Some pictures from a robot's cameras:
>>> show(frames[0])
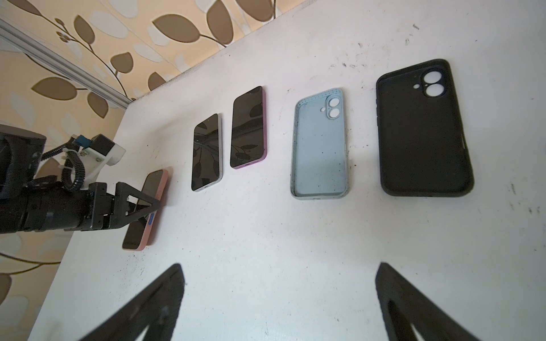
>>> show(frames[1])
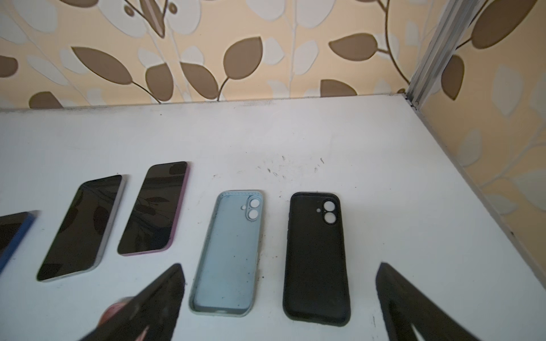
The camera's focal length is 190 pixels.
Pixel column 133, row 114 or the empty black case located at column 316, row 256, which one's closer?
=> the empty black case located at column 316, row 256
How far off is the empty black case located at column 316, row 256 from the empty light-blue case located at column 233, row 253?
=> 10.8cm
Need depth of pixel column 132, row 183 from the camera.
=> 33.8cm
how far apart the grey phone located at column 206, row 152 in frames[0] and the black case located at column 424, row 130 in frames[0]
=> 34.1cm
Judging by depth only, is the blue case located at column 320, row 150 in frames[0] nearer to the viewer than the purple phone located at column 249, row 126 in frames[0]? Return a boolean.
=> true
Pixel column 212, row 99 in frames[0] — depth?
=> 45.1cm
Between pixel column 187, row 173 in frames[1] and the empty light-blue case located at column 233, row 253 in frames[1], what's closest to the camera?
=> the empty light-blue case located at column 233, row 253 in frames[1]
